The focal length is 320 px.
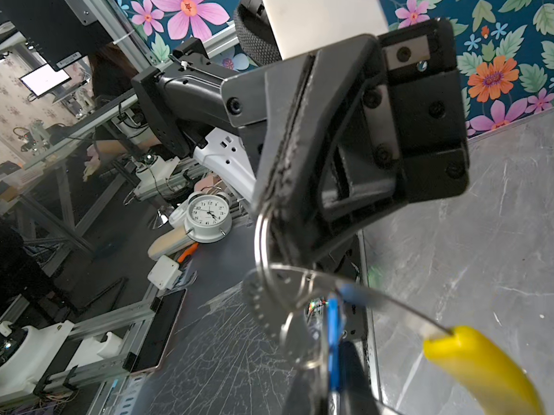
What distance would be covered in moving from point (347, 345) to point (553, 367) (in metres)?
0.406

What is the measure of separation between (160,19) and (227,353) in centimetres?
60.3

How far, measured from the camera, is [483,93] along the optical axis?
0.625 metres

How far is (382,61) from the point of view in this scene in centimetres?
11.4

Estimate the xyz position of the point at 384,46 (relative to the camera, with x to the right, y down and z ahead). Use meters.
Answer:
(0.047, -0.066, 0.128)

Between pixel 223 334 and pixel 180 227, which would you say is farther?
pixel 180 227

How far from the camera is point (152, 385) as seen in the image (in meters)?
0.670

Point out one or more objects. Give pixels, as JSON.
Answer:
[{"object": "keyring", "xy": [399, 312]}]

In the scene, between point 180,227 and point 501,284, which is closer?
point 501,284

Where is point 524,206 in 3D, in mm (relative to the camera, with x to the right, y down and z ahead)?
(403, 0, 464)

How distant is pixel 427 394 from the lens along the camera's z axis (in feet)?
1.293

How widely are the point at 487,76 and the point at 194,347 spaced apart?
790 millimetres

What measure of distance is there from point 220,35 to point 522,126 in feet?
2.040

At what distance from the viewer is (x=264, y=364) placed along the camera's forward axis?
1.819ft

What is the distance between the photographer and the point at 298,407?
0.229ft

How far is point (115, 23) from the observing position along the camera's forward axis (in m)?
0.633

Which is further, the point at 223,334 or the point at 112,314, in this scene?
the point at 112,314

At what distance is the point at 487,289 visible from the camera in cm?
42.4
